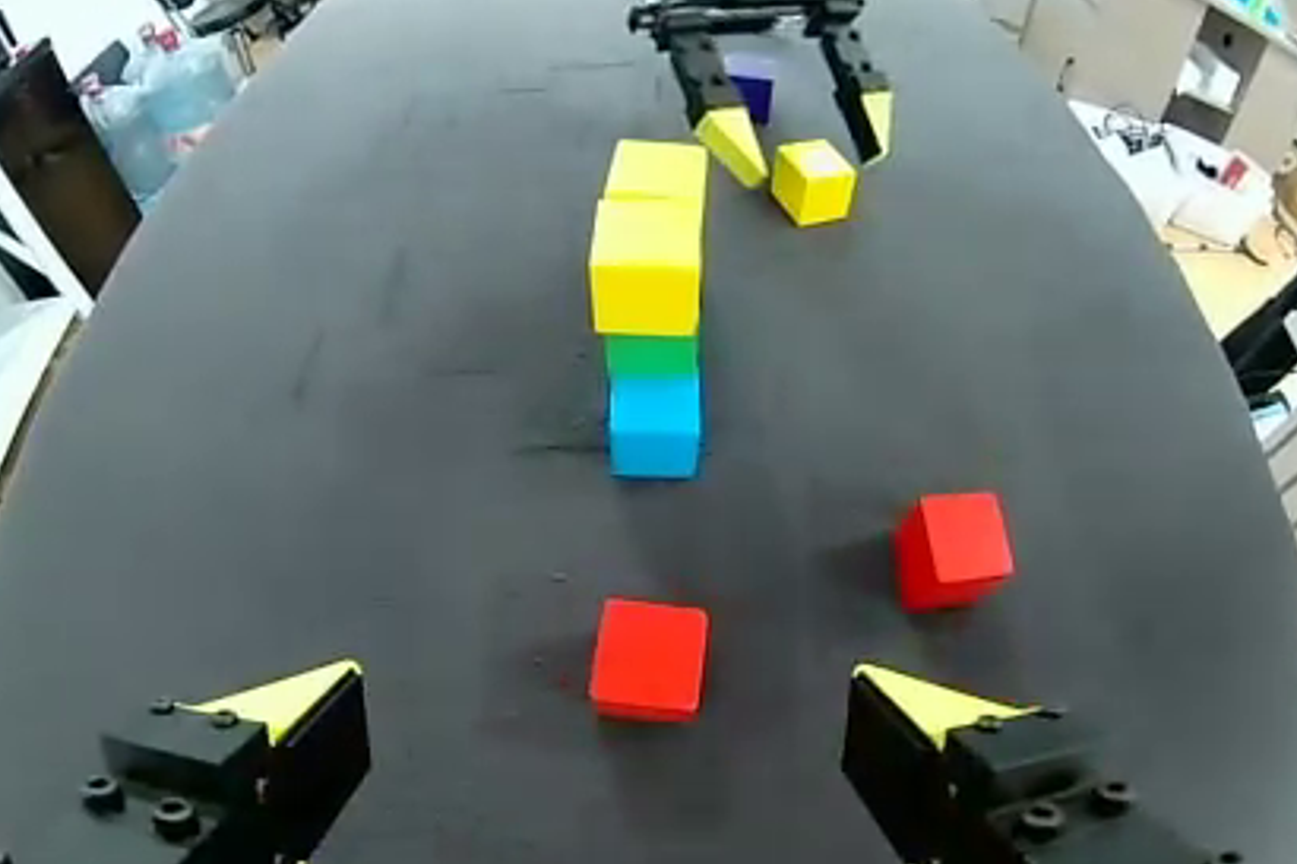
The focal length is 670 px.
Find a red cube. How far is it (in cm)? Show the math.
Pixel: (653, 647)
Edge pixels: (597, 655), (701, 669)
Size in pixels = √((701 - 597)² + (669 - 655)²) = 105 px
Actual size ≈ 2.9 cm
Depth = focal length × actual size / size in pixels = 670 × 2.9 / 105 = 18.5 cm
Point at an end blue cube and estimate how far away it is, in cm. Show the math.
Pixel: (653, 409)
Edge pixels: (654, 378), (654, 476)
Size in pixels = 476 - 378 = 98 px
Actual size ≈ 3.5 cm
Depth = focal length × actual size / size in pixels = 670 × 3.5 / 98 = 23.9 cm
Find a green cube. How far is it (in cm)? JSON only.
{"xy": [631, 352], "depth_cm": 21.6}
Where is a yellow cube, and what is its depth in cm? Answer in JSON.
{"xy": [814, 178], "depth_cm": 28.9}
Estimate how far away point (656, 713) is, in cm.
18.0
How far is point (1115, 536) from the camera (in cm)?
21.6
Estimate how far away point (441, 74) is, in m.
0.422
